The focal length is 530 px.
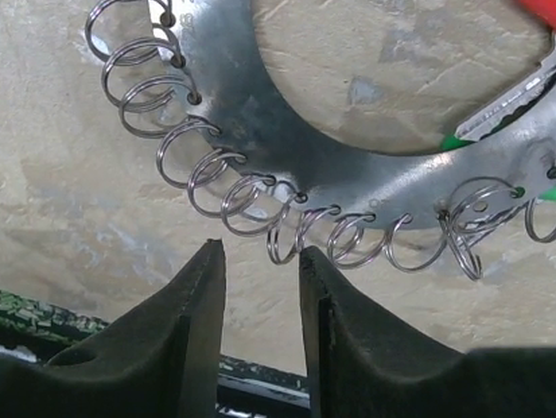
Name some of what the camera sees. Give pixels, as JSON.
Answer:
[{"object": "keyring", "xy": [229, 103]}]

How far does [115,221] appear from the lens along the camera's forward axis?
7.13 inches

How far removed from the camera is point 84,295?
20.1 centimetres

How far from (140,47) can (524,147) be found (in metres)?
0.116

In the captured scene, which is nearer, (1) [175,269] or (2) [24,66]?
(2) [24,66]

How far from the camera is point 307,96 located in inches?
6.06

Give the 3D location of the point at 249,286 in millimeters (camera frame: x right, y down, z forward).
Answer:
(-11, 29, 196)

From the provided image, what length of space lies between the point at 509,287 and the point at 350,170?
0.078 m

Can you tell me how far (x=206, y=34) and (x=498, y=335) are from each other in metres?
0.156

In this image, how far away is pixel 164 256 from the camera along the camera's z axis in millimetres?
189

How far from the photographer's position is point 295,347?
0.214 metres

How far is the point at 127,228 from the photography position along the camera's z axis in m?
0.183

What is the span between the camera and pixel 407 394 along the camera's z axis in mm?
45

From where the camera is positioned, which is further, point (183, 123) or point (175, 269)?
point (175, 269)

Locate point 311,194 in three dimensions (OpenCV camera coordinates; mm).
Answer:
(11, -5, 171)

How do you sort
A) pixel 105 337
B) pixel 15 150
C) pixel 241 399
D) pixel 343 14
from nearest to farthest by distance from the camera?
1. pixel 105 337
2. pixel 343 14
3. pixel 15 150
4. pixel 241 399

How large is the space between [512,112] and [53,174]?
0.143m

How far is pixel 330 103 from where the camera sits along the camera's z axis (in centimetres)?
15.5
